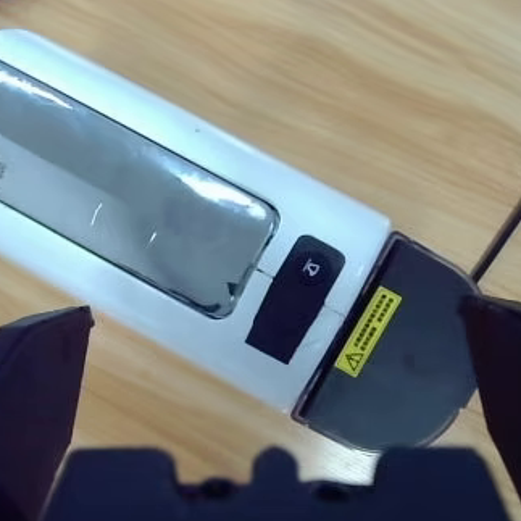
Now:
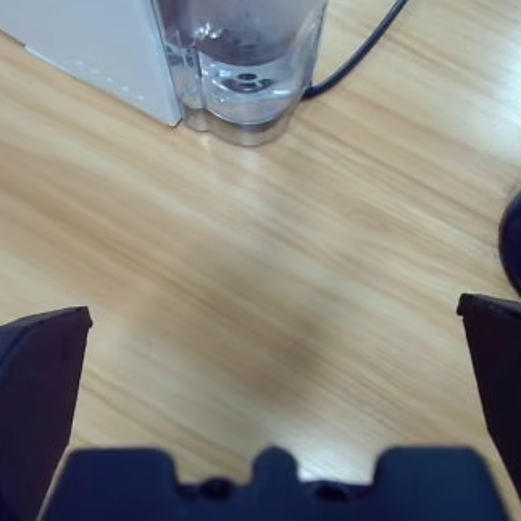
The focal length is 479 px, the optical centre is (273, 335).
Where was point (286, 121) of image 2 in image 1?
hidden
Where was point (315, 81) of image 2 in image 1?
hidden
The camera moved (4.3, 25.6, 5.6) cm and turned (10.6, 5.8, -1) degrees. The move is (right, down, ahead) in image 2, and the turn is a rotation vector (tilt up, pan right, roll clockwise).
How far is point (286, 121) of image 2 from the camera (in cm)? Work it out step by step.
Same point in image 1: hidden, so can't triangulate
Depth by eye ≈ 32.4 cm
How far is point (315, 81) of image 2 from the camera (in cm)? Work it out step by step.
Same point in image 1: hidden, so can't triangulate
Depth by eye ≈ 34.3 cm
